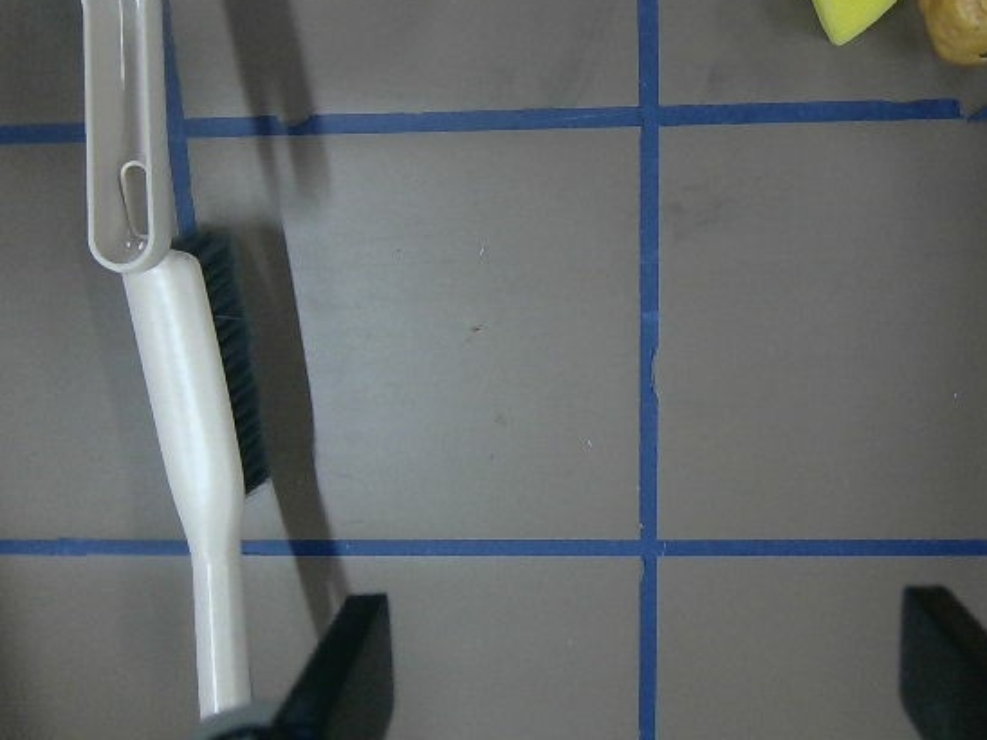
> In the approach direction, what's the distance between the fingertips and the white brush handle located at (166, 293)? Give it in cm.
Around 23.2 cm forward.
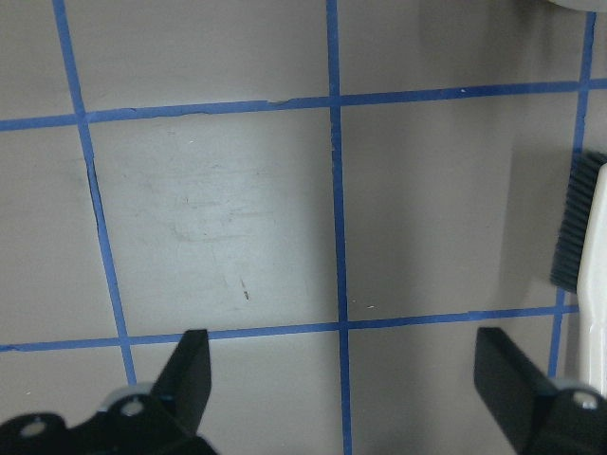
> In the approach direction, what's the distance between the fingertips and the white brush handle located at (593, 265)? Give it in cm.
Around 26.4 cm forward.
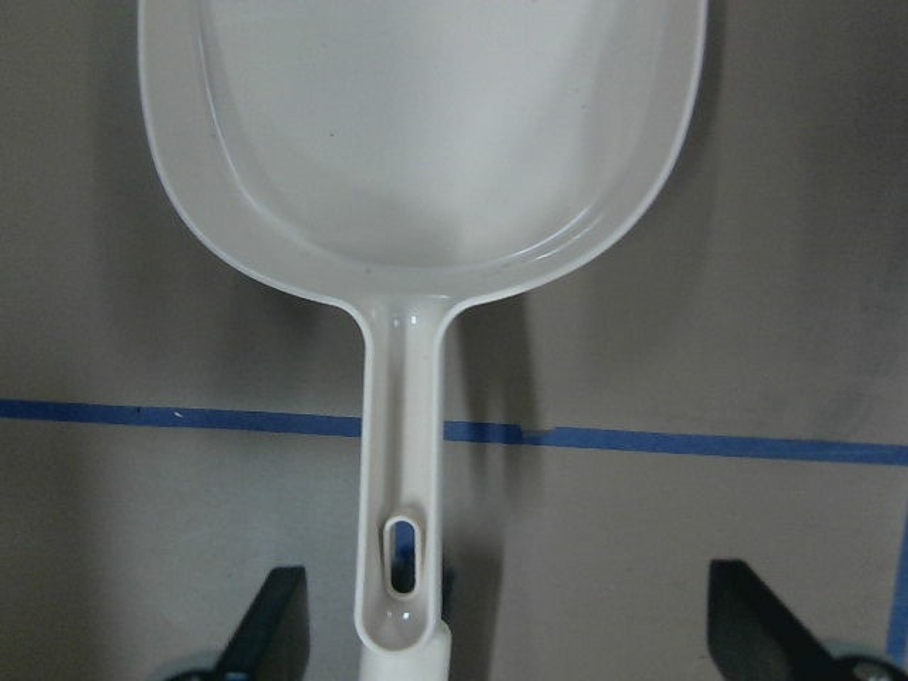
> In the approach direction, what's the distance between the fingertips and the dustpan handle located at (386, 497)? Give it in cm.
Around 7.2 cm forward.
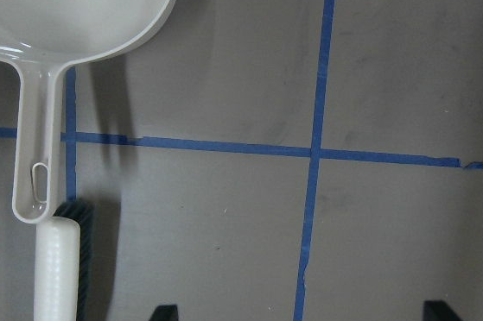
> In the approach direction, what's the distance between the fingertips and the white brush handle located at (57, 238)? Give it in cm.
Around 18.1 cm forward.
